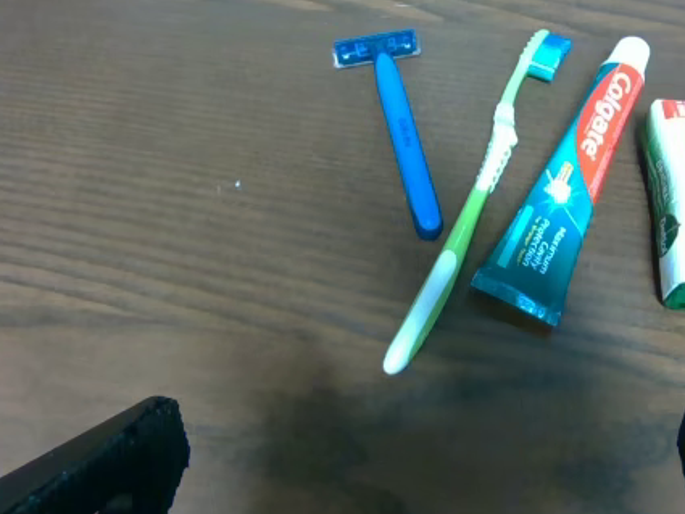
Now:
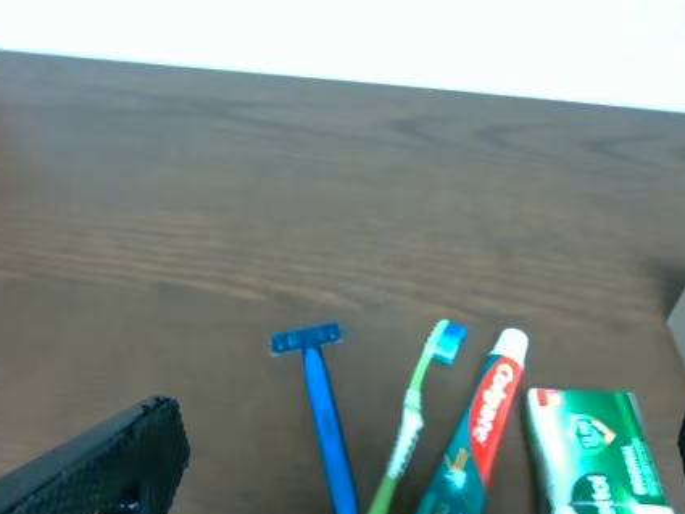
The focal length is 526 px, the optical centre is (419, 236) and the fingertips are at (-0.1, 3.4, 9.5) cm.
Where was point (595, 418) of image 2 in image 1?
out of view
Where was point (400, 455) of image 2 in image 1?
[490, 169]
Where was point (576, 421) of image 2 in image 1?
out of view
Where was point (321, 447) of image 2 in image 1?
[397, 157]
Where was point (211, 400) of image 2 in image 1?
[272, 111]
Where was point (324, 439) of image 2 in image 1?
[401, 149]
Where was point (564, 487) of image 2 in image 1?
out of view
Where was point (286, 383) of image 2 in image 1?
[355, 94]
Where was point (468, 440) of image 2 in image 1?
[574, 153]
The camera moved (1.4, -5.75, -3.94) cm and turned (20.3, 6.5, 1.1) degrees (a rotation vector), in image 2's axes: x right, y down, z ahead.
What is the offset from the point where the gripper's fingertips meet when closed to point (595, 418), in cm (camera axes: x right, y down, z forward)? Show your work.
In image 1: out of view, so can't triangulate
Depth: about 25.6 cm
Right of the camera = (x - centre x) * depth / focal length = (595 - 419) * 25.6 / 526 = 8.6 cm
Down from the camera = (y - centre y) * depth / focal length = (418 - 236) * 25.6 / 526 = 8.9 cm
Offset = (right, down, depth) - fingertips = (8.6, 8.9, 25.6) - (-0.1, 3.4, 9.5) = (8.7, 5.5, 16.1) cm
Would closing now pinch that exact spot? no
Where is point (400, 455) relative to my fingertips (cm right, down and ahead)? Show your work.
In image 1: (490, 169)
Lens distortion: small
Without the rotation = (490, 169) rotated by (-20.3, -6.5, -1.1) degrees = (431, 357)
Disparity in y = 357 - 455 = -98 px
Pixels from centre = 357 - 236 = 121 px
Depth = (focal length * move down - pixels from centre * move ahead) / disparity = (526 * (-5.75) - 121 * (-3.94)) / (-98) = (-3024.5 - (-476.74)) / (-98) = -2547.76 / (-98) = 26.0 cm
Right of the camera = (x - centre x) * depth / focal length = (400 - 419) * 26.0 / 526 = -0.9 cm
Down from the camera = (y - centre y) * depth / focal length = (455 - 236) * 26.0 / 526 = 10.8 cm
Offset = (right, down, depth) - fingertips = (-0.9, 10.8, 26.0) - (-0.1, 3.4, 9.5) = (-0.8, 7.4, 16.5) cm
Would closing now pinch that exact spot? no
